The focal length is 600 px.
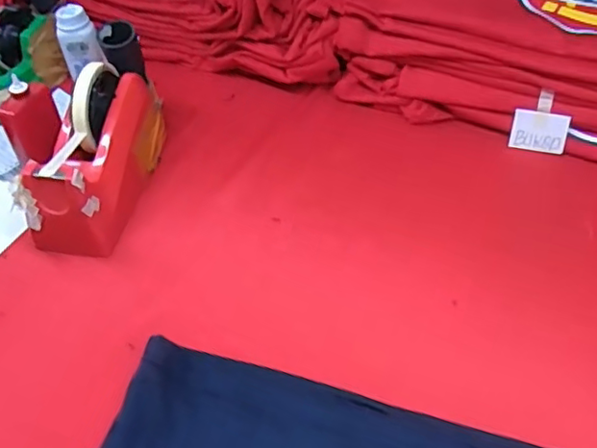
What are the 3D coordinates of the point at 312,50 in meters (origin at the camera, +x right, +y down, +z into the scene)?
(0.016, -0.197, 0.678)

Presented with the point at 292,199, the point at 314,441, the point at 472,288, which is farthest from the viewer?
the point at 292,199

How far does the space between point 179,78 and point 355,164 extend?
0.886 feet

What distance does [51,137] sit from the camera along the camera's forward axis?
0.57 metres

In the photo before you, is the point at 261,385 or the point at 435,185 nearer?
the point at 261,385

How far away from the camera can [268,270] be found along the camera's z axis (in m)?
0.56

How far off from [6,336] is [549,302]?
1.526 ft

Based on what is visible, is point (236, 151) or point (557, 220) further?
point (236, 151)

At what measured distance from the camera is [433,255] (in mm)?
560

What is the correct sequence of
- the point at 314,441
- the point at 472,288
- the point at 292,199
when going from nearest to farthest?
the point at 314,441, the point at 472,288, the point at 292,199

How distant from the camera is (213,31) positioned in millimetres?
713

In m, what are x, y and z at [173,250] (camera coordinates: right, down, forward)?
(-0.120, 0.025, 0.567)

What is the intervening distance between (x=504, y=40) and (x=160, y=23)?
1.370 ft

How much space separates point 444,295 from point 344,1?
13.36 inches

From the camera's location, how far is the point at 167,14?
2.443 feet

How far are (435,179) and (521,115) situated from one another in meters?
0.12

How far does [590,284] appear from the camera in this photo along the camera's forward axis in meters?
0.53

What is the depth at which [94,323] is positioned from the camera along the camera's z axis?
51.1cm

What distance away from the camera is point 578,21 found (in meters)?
0.62

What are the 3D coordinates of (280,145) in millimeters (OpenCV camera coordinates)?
(-21, -88, 668)

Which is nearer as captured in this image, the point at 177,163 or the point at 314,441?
the point at 314,441

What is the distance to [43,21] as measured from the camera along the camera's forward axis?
72.7 centimetres

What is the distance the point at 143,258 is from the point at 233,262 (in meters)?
0.09
